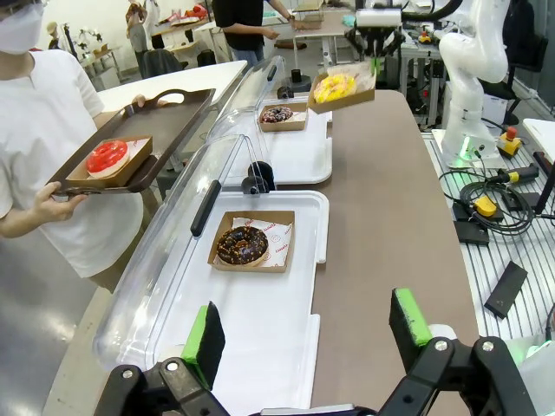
required jaw opening for the chocolate donut at (244, 244) = 4 inches
the yellow donut at (334, 87) depth value = 23 inches
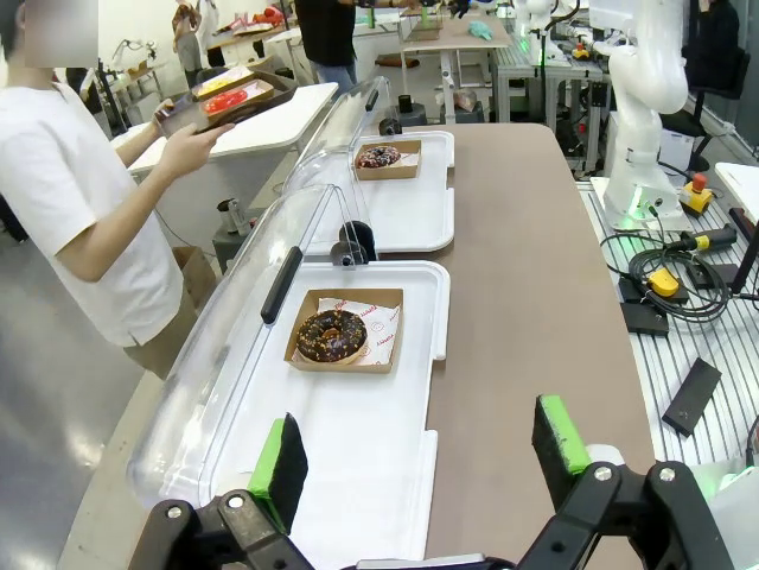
the chocolate donut at (333, 335) depth value = 22 inches
